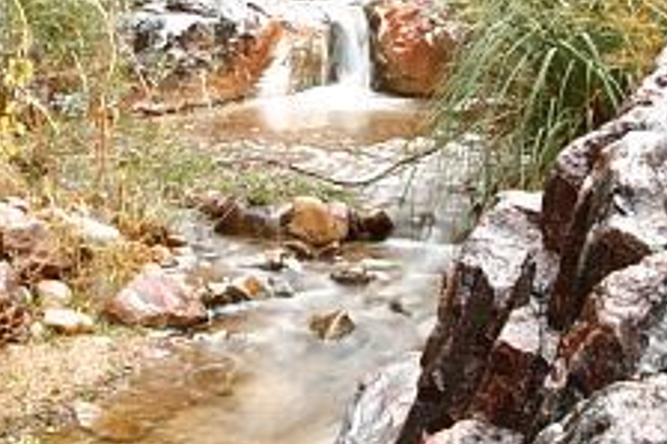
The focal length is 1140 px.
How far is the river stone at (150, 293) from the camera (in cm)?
386.1
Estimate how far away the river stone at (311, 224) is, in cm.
471.9
